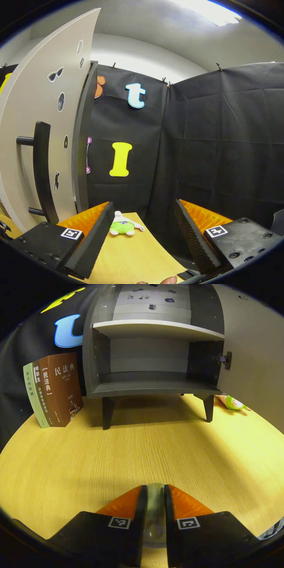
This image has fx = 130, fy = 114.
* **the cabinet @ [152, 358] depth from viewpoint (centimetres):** 45.4
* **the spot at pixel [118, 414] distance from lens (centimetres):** 43.2
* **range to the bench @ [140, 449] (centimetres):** 29.1
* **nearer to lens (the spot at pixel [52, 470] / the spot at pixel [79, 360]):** spot at pixel [52, 470]
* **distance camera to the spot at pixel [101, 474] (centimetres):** 23.4
